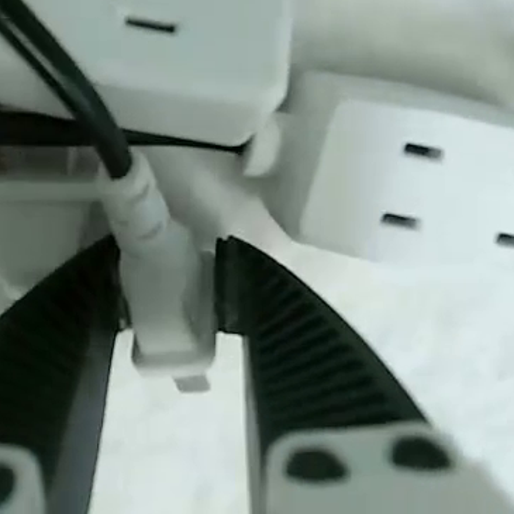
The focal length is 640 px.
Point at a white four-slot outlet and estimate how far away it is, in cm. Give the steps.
Position in the image: (434, 190)
Opposite edges: (403, 261), (443, 95)
Size in the image = √((443 − 403)² + (261 − 95)²) = 171 px
Actual size ≈ 2.9 cm
Distance from the camera = focal length × actual size / size in the image = 640 × 2.9 / 171 = 10.9 cm
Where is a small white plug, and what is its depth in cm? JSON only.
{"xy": [155, 259], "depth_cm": 10.6}
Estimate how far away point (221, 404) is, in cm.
13.5
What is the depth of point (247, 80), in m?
0.089
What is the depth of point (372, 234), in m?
0.110
